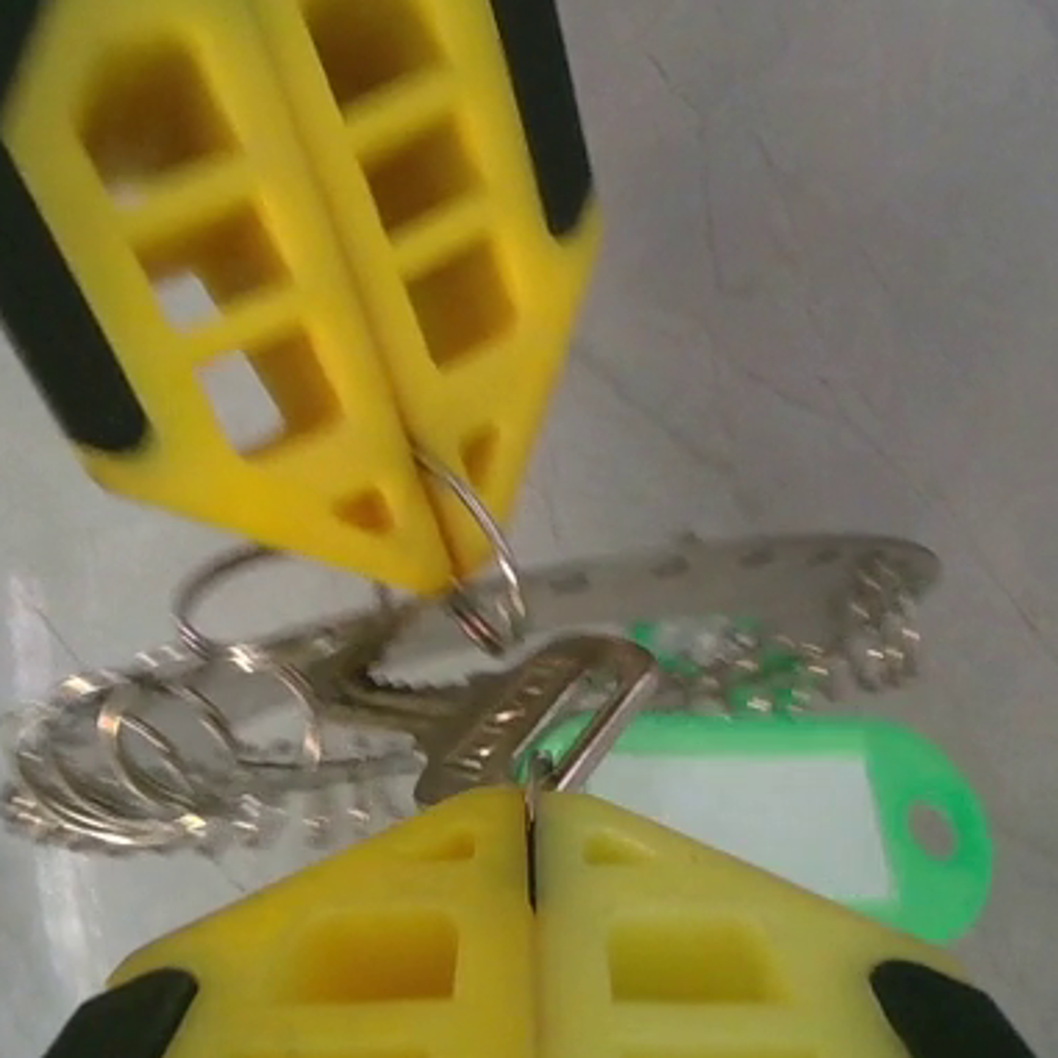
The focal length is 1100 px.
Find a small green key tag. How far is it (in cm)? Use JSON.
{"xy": [848, 806], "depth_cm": 10.4}
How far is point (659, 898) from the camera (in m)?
0.07
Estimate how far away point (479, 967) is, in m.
0.06
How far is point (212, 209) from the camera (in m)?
0.08
